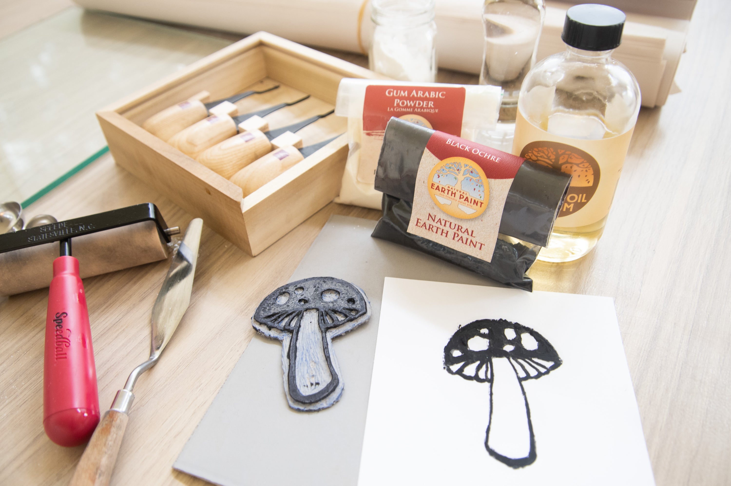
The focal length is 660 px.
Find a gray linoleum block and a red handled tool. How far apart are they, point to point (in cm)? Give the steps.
Gray linoleum block: at (259, 391), depth ≈ 34.4 cm
Red handled tool: at (68, 358), depth ≈ 33.0 cm
Gap in the image plane ≈ 9.6 cm
Depth gap = 34.4 - 33.0 = 1.4 cm
Straight-line distance = √(gap in the image plane² + depth gap²) = √(9.6² + 1.4²) = 9.7 cm
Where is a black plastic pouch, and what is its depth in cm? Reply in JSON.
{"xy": [514, 219], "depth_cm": 35.8}
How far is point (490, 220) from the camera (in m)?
0.36
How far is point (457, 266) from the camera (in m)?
0.40
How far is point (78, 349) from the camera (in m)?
0.34
